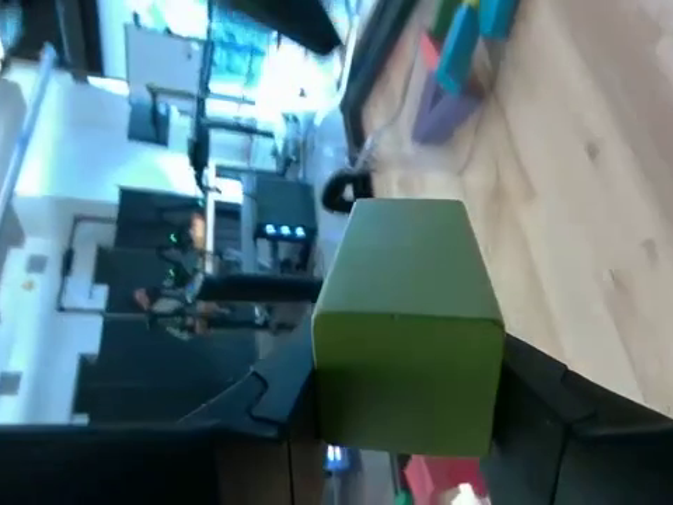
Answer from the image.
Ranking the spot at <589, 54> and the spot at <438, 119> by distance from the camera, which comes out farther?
the spot at <438, 119>
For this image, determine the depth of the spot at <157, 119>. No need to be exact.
3445 mm
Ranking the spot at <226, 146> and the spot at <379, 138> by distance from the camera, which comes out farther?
the spot at <226, 146>
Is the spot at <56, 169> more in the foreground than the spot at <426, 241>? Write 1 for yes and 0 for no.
0
